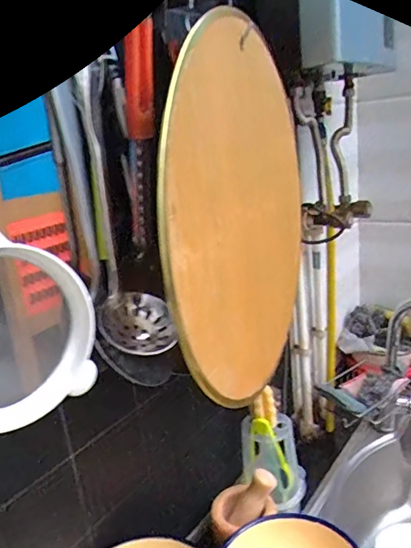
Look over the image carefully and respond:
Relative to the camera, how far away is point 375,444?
3.425 feet

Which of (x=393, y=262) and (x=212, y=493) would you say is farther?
(x=393, y=262)

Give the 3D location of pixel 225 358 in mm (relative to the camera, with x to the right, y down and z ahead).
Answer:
(22, 92, 503)

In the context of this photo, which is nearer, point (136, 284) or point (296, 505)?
point (136, 284)

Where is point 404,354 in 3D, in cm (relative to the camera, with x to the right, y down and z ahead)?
(48.6, 19.7, 113.2)

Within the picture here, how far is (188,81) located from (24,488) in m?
0.45

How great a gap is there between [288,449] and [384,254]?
66.3 centimetres

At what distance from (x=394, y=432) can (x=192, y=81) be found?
0.92 metres

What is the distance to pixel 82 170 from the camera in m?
0.36

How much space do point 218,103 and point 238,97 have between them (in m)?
0.05

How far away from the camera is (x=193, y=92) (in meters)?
0.41

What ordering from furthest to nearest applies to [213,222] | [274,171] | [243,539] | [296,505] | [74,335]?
[296,505] → [243,539] → [274,171] → [213,222] → [74,335]

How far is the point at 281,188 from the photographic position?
2.103 feet

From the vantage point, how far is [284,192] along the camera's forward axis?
25.79 inches

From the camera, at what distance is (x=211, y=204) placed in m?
0.45

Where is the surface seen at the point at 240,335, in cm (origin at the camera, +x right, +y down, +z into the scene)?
(4.1, 7.2, 54.2)

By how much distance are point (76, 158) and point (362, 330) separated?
1.00 metres

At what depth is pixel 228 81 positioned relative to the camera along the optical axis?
48.4cm

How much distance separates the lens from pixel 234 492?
74.2 centimetres

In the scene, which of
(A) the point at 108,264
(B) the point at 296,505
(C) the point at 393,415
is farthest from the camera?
(C) the point at 393,415

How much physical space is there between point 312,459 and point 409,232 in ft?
1.90

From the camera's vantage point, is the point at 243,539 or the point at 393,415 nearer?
the point at 243,539

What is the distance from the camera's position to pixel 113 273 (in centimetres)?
41.7
